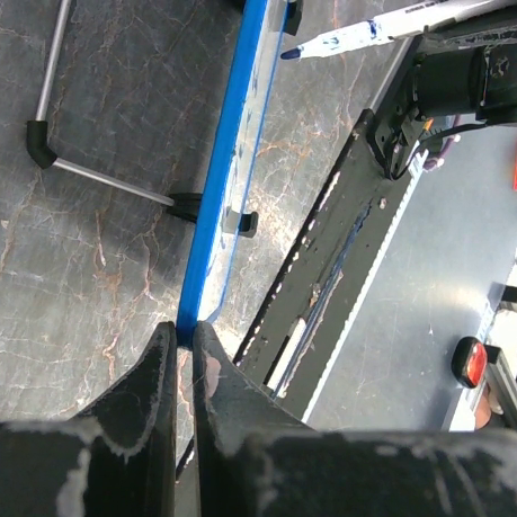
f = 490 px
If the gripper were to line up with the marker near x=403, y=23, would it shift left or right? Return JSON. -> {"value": "right"}
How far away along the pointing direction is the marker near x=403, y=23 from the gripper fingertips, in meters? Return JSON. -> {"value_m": 0.094}
